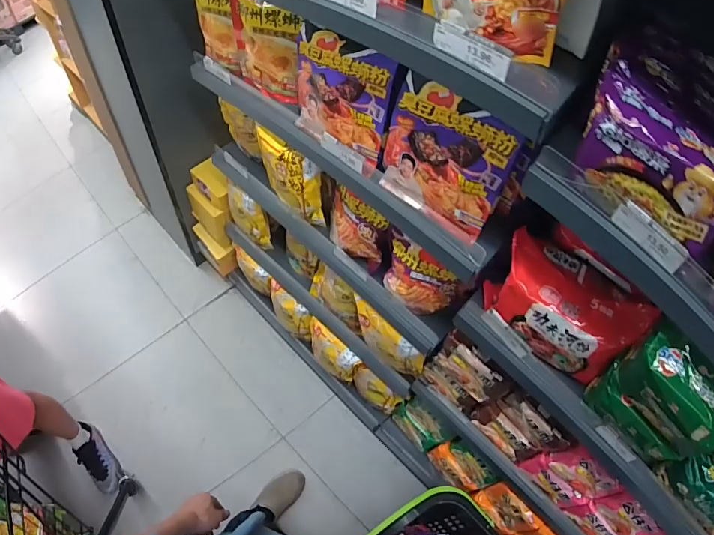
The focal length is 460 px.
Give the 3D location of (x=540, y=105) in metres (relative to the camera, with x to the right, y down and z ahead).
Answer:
(0.212, -0.168, 0.459)

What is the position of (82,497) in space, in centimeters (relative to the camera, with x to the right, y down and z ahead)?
(-92.1, 87.4, 129.4)

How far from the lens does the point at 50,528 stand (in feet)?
2.32

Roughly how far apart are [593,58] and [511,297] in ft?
1.26

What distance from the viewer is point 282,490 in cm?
138.7

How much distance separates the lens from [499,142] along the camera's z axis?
59.5 centimetres

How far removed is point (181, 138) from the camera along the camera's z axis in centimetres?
131.7

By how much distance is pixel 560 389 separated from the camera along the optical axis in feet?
2.46

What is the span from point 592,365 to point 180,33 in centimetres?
123.9

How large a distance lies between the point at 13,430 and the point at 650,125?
1.29 meters

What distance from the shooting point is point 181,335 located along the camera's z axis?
1678 millimetres

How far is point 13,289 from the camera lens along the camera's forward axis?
1.71 metres

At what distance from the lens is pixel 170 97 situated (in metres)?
1.18

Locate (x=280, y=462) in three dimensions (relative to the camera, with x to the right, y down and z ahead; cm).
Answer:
(-23.2, 67.8, 148.1)

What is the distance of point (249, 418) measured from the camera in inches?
61.53
